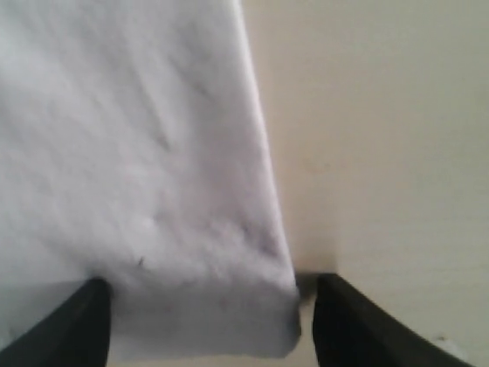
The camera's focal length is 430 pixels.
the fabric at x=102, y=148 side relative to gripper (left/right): left
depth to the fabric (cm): 9.6
